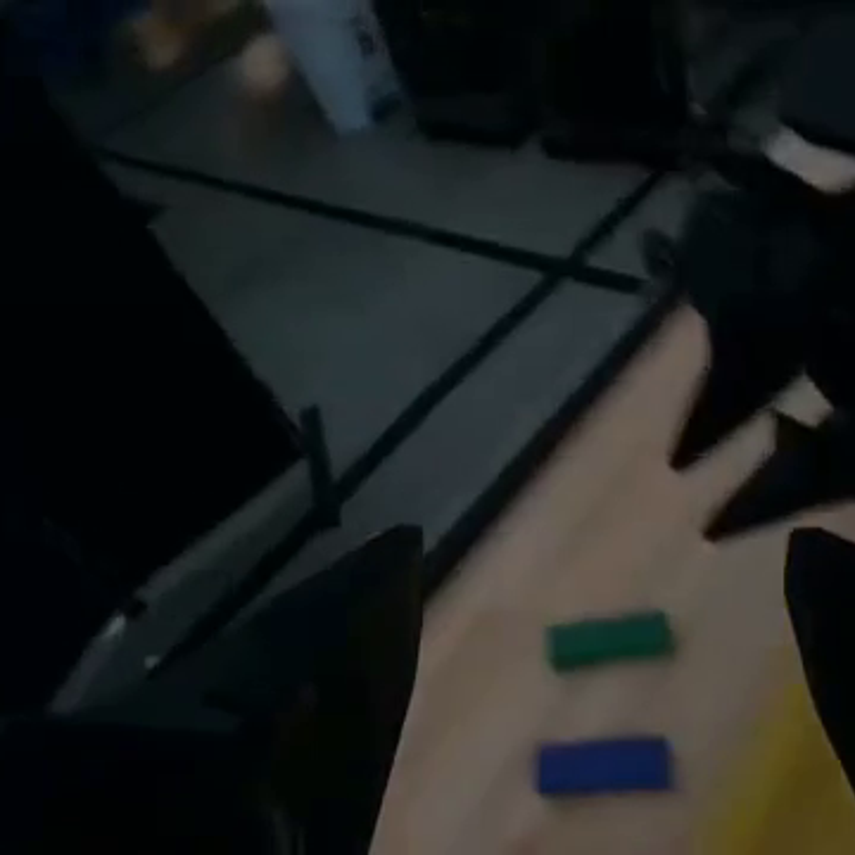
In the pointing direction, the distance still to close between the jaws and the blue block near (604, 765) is 0.236 metres.
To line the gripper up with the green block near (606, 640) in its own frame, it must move 0.223 metres down.
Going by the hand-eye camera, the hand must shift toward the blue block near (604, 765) down.
